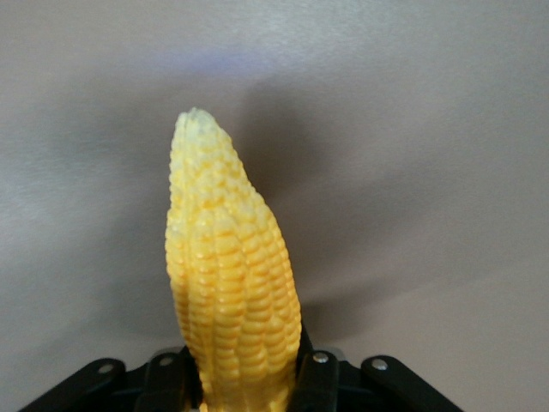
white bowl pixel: white bowl not found
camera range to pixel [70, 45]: 0.116m
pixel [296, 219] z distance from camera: 0.144m
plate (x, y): no plate visible
